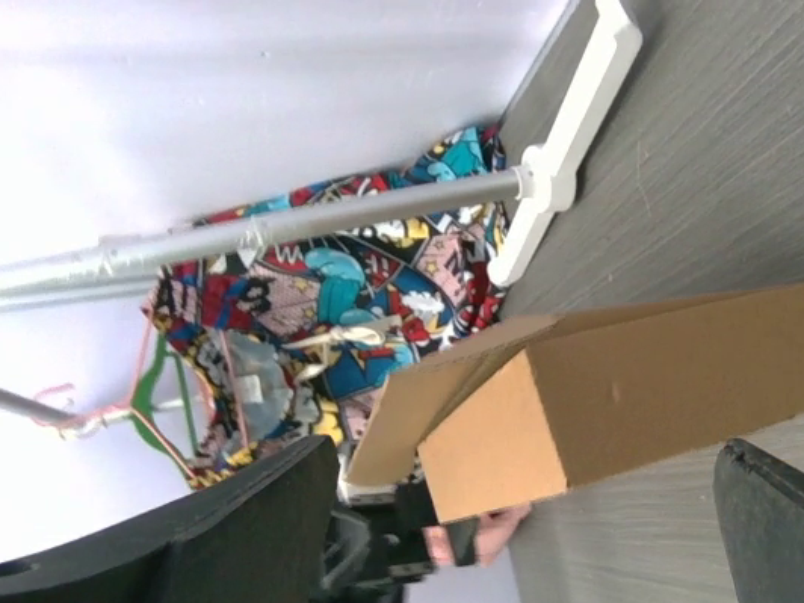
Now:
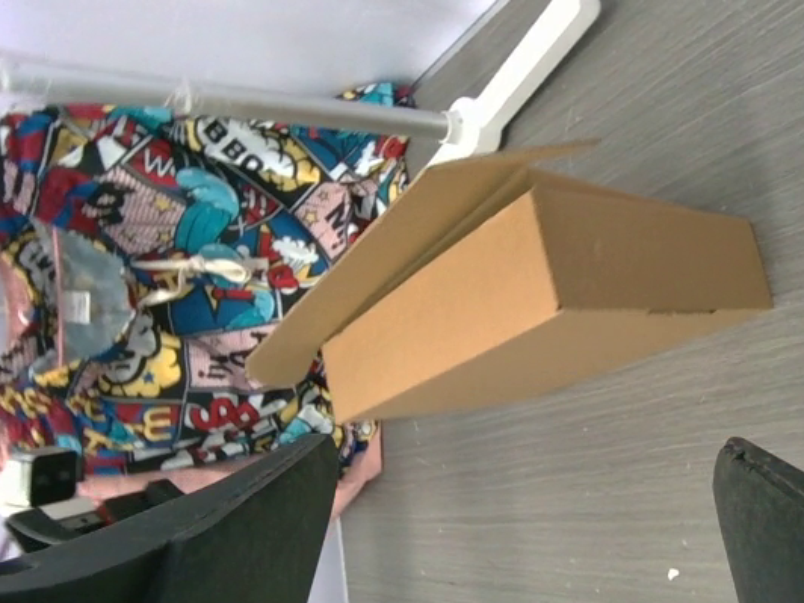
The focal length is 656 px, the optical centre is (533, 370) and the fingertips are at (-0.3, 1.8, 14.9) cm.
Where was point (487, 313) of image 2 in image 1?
[516, 467]
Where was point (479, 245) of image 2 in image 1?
[496, 396]
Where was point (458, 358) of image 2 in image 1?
[508, 499]
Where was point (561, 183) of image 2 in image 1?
[564, 328]
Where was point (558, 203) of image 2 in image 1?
[560, 352]
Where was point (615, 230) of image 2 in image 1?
[641, 360]
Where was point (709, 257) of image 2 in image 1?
[782, 349]
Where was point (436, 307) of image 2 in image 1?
[479, 444]
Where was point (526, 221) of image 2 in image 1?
[526, 382]
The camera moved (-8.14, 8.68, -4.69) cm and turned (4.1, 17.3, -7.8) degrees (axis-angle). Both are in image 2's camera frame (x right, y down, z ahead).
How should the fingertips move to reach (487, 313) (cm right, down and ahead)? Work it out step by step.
Match in image 1: (516, 467)
Lens distortion: small
Without the rotation = (516, 467) rotated by (-4.1, -17.3, 7.8) degrees = (291, 505)
Shift in x = 291 − 487 = -196 px
Pixels from centre = 291 − 533 = -242 px
Depth = (focal length × move right − pixels from centre × move ahead) ÷ shift = (656 × (-8.14) − (-242) × (-4.69)) ÷ (-196) = (-5339.84 − 1134.98) ÷ (-196) = -6474.82 ÷ (-196) = 33.0 cm
Right of the camera = (x − centre x) × depth ÷ focal length = (487 − 533) × 33.0 ÷ 656 = -2.3 cm
Down from the camera = (y − centre y) × depth ÷ focal length = (313 − 370) × 33.0 ÷ 656 = -2.9 cm
Offset = (right, down, depth) − fingertips = (-2.3, -2.9, 33.0) − (-0.3, 1.8, 14.9) = (-2.0, -4.7, 18.1) cm
If I closed now, would that point be between the fingertips? no
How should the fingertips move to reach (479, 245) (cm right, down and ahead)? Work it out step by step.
Match in image 1: (496, 396)
Lens distortion: small
Without the rotation = (496, 396) rotated by (-4.1, -17.3, 7.8) degrees = (280, 427)
Shift in x = 280 − 479 = -199 px
Pixels from centre = 280 − 533 = -253 px
Depth = (focal length × move right − pixels from centre × move ahead) ÷ shift = (656 × (-8.14) − (-253) × (-4.69)) ÷ (-199) = (-5339.84 − 1186.57) ÷ (-199) = -6526.41 ÷ (-199) = 32.8 cm
Right of the camera = (x − centre x) × depth ÷ focal length = (479 − 533) × 32.8 ÷ 656 = -2.7 cm
Down from the camera = (y − centre y) × depth ÷ focal length = (245 − 370) × 32.8 ÷ 656 = -6.2 cm
Offset = (right, down, depth) − fingertips = (-2.7, -6.2, 32.8) − (-0.3, 1.8, 14.9) = (-2.4, -8.0, 17.9) cm
If I closed now, would that point be between the fingertips? no
